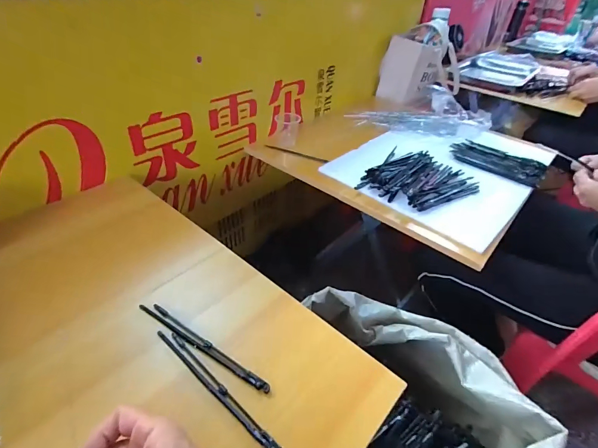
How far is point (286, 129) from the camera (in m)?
0.88
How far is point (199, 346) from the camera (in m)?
0.37
